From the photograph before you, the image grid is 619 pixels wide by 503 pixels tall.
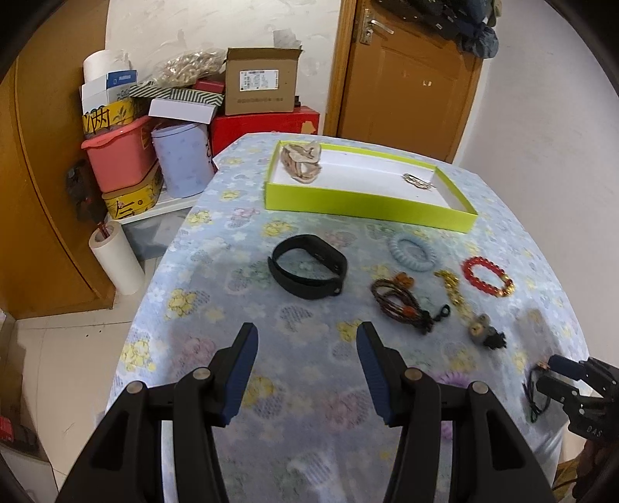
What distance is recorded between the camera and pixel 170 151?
0.592 meters

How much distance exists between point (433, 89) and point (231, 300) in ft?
4.382

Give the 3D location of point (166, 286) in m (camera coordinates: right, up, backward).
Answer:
(-0.117, -0.017, -0.174)

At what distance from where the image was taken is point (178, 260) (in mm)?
195

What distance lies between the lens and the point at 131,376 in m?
0.118

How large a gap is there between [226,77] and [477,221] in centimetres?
79.1

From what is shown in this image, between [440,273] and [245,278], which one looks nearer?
[245,278]

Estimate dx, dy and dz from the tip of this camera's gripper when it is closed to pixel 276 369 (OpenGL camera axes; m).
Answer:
(-0.019, -0.032, -0.012)

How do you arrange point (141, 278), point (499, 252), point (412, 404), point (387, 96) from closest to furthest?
point (412, 404) < point (499, 252) < point (141, 278) < point (387, 96)

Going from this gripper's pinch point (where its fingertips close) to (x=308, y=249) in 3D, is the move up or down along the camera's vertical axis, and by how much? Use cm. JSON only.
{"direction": "up", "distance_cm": 4.9}

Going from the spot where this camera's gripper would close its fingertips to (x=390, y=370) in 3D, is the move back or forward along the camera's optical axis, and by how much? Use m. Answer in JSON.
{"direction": "back", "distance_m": 0.052}

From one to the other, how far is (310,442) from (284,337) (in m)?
0.074

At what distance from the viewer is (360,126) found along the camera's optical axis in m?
0.937

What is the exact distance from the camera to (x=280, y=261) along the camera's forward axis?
207 mm

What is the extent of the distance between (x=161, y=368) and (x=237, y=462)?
0.080 m

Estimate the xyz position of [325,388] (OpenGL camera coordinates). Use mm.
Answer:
(12, -78, -136)

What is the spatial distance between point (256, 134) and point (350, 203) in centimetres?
33.4

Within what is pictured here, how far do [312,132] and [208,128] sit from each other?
383mm

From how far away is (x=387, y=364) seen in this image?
0.269 ft

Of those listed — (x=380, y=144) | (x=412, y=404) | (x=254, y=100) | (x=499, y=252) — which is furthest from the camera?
(x=380, y=144)

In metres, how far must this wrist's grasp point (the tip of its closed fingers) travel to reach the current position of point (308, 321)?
0.039

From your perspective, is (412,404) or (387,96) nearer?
(412,404)

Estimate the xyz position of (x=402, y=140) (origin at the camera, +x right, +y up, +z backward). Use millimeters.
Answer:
(496, 651, -1039)

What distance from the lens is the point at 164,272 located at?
0.183m

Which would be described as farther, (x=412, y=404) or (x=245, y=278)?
(x=245, y=278)

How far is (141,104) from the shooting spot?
48.9 cm

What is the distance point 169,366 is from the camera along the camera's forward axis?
13.1cm
